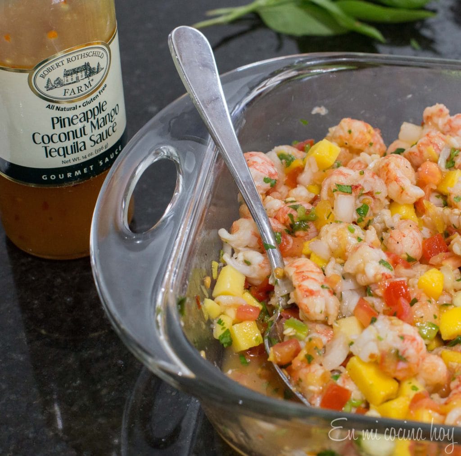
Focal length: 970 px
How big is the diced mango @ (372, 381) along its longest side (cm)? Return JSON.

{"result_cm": 2.6}

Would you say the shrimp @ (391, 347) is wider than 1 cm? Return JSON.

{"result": true}

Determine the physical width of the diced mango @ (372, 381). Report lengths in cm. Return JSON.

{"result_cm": 1.3}

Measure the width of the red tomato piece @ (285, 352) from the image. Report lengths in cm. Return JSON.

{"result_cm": 1.0}

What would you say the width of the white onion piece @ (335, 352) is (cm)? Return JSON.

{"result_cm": 1.1}

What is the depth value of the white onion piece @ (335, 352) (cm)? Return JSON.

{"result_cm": 44.5}

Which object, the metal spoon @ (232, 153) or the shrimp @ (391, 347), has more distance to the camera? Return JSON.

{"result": "metal spoon"}

